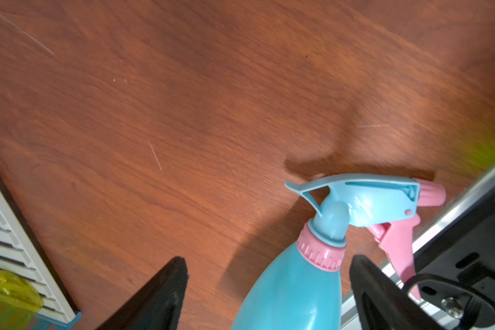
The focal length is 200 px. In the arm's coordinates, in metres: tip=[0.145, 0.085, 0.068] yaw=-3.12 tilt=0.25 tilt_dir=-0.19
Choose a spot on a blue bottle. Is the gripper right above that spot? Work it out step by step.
Blue bottle: at (292, 301)
Going straight down, the gripper lands at: (292, 190)
Gap right in the image ≈ 0.011 m
Gap up in the image ≈ -0.048 m
Image right, in the arm's axes = (cos(yaw), sin(yaw)) = (cos(-3.12), sin(-3.12)) = (-1.000, -0.022)
Image up, in the arm's axes = (-sin(yaw), cos(yaw)) = (0.022, -1.000)
Move = gap right * image right + gap up * image up = 0.011 * (-1.000, -0.022) + (-0.048) * (0.022, -1.000) = (-0.012, 0.048) m
Goal = tip + move = (0.145, 0.085) + (-0.012, 0.048) = (0.133, 0.133) m
Length of the move = sqrt((-0.012)^2 + 0.048^2) = 0.049 m
Lined up (within 0.02 m)? 0.049 >= 0.02, so no
